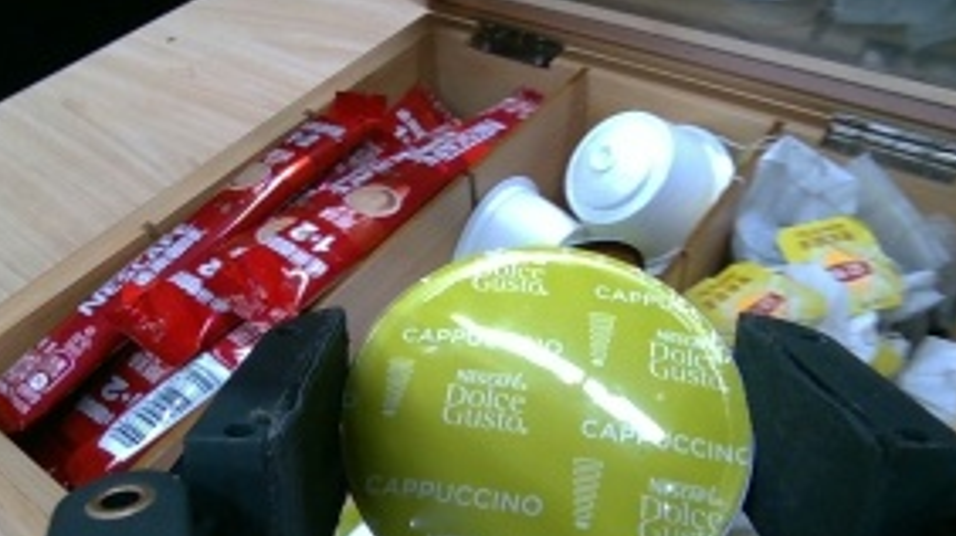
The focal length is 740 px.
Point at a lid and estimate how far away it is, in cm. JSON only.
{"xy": [547, 418], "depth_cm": 8.1}
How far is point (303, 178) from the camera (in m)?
0.23
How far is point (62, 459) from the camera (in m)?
0.20
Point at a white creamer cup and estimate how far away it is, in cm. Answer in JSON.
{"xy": [649, 167], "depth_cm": 21.5}
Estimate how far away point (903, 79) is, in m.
0.20
